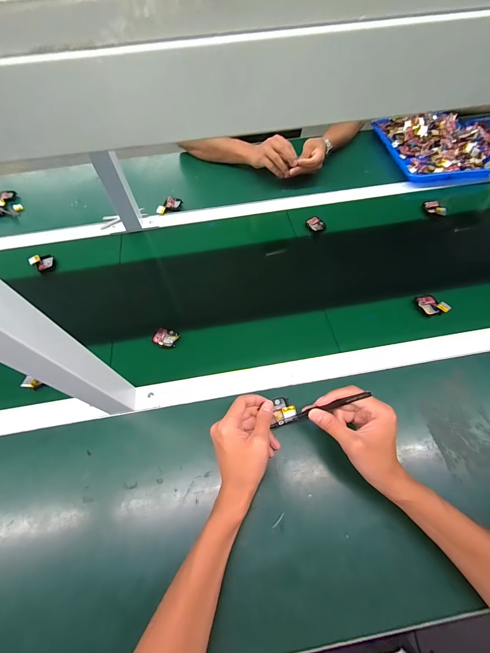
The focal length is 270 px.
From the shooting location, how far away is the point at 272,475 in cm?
38.4

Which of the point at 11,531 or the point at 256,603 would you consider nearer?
the point at 256,603

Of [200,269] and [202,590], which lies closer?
[202,590]

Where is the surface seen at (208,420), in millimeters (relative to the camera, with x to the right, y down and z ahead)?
(-58, 149, 426)

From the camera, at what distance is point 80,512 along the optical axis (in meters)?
0.372

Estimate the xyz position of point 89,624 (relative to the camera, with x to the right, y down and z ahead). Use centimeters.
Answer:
(-18.1, 34.8, 31.5)

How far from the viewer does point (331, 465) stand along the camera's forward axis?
385 mm

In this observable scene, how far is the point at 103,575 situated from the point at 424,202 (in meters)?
0.926

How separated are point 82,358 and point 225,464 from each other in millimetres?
216

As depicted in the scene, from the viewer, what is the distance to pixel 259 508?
0.367 metres

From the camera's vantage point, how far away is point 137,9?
0.114m

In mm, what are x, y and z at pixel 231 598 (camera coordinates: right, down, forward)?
(-16, 324, 321)

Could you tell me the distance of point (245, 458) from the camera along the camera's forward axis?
0.341 metres

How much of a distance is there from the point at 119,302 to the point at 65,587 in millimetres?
608

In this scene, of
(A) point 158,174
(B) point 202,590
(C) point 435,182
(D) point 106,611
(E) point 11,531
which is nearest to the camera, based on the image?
(B) point 202,590

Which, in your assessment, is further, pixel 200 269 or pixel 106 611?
pixel 200 269

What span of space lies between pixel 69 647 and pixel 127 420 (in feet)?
0.809

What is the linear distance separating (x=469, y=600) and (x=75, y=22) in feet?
1.960

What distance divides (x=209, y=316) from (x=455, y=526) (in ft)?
2.550

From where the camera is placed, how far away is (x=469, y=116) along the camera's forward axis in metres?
0.816

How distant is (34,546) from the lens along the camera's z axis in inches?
13.89

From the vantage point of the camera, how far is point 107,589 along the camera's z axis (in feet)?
1.081

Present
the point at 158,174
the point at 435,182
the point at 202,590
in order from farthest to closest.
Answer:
the point at 158,174
the point at 435,182
the point at 202,590
